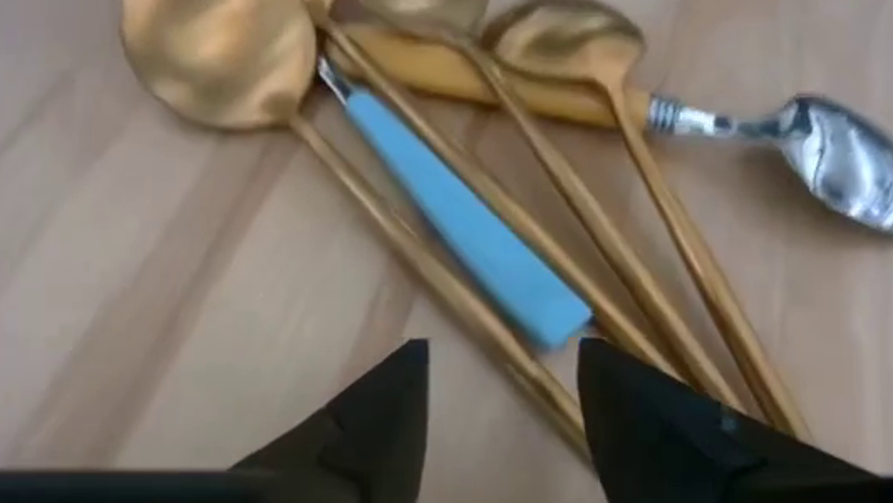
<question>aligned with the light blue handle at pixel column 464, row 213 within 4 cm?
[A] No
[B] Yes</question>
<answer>[B]</answer>
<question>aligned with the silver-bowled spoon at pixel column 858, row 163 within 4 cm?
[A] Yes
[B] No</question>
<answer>[B]</answer>
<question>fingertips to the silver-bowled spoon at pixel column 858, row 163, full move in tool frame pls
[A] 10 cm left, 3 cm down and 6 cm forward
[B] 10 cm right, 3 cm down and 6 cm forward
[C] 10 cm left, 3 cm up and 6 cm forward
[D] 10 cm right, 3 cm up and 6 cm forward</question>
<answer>[D]</answer>
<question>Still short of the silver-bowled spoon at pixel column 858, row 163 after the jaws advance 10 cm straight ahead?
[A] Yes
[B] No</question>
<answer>[B]</answer>
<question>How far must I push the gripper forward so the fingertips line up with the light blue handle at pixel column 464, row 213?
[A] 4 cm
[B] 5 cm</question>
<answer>[A]</answer>
